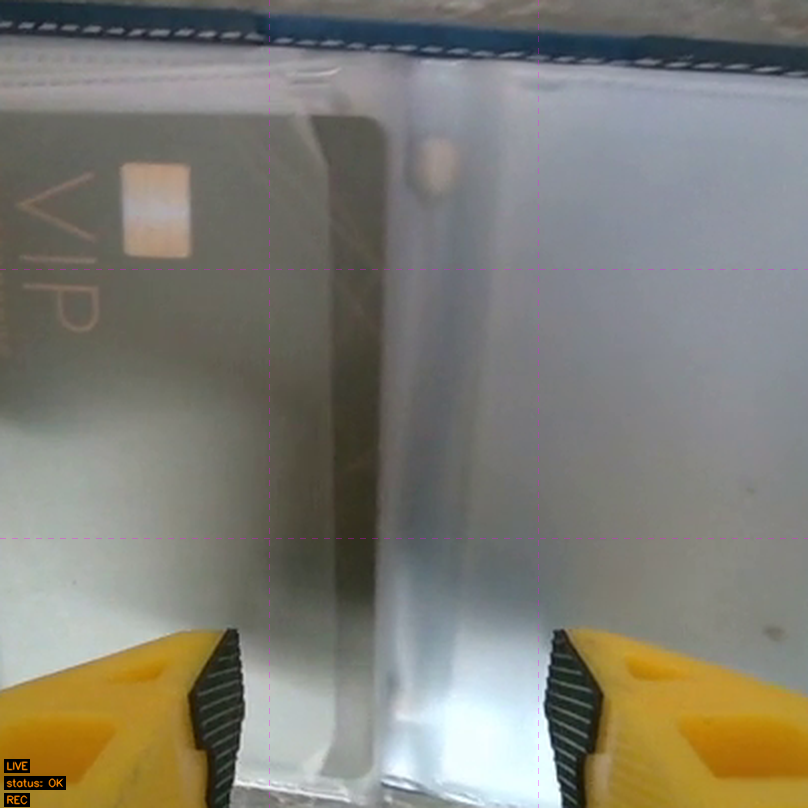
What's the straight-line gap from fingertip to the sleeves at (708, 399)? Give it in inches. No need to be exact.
Approximately 2 in.
